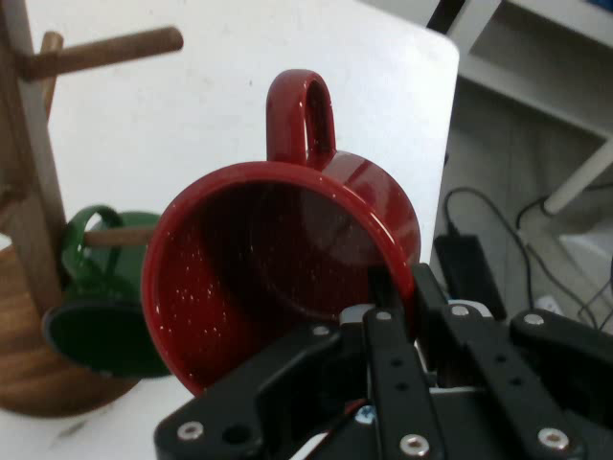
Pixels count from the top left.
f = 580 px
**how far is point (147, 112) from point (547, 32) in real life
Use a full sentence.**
The segment joining point (547, 32) and point (147, 112) has a length of 130.1 cm.

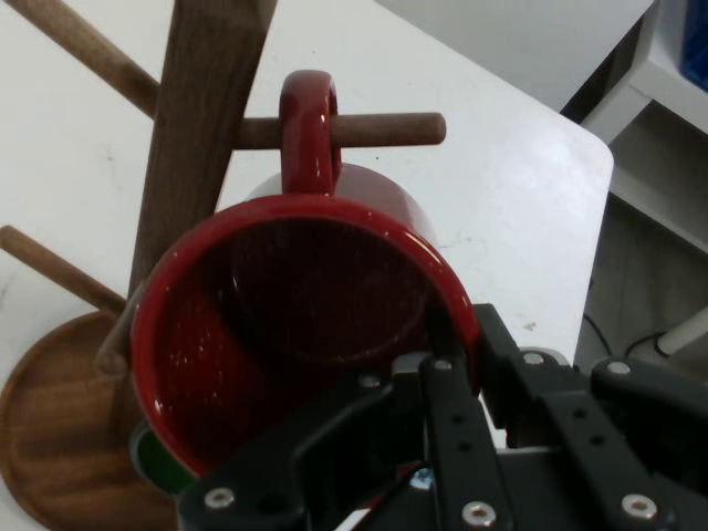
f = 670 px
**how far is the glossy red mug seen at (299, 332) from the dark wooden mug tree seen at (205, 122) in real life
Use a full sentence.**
The segment joining the dark wooden mug tree seen at (205, 122) and the glossy red mug seen at (299, 332) has a length of 9.6 cm.

